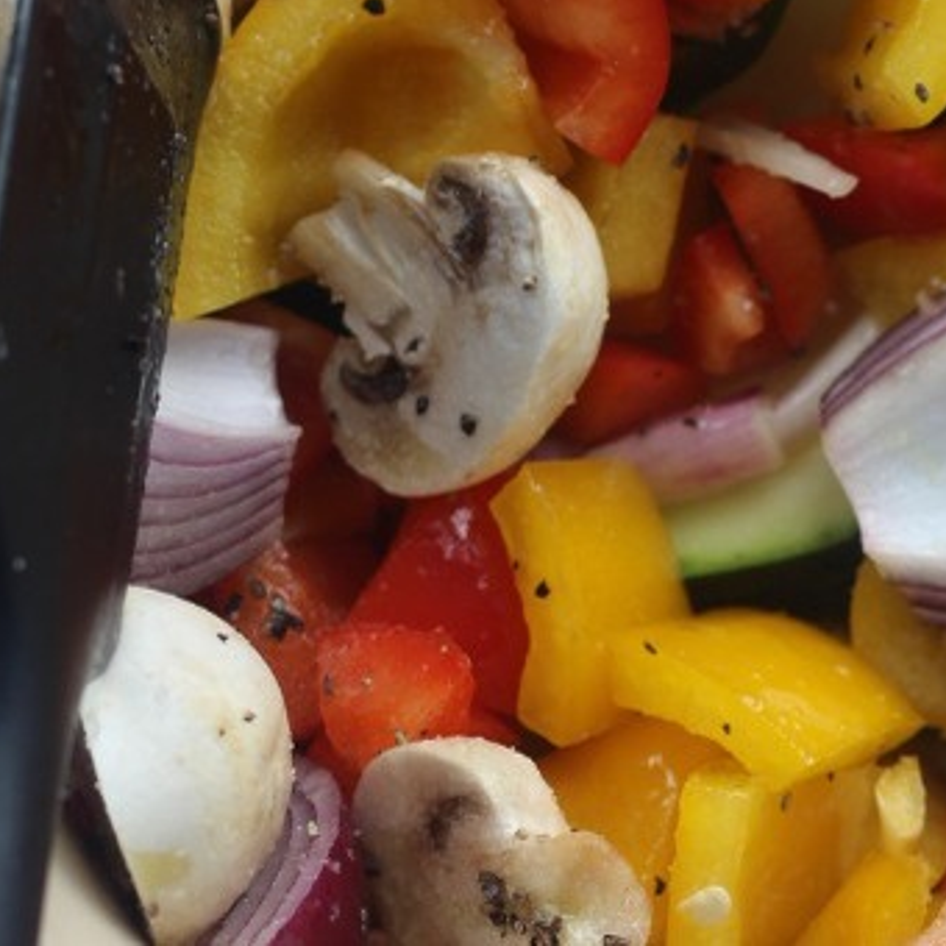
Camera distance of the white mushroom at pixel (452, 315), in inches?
Maybe 15.3 inches.

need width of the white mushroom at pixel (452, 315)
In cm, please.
Best guess: 3.9 centimetres.

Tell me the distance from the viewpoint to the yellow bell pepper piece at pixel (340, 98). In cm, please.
Roughly 40.1 centimetres from the viewpoint.

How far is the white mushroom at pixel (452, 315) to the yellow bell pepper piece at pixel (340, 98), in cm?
Looks like 3.1 centimetres.

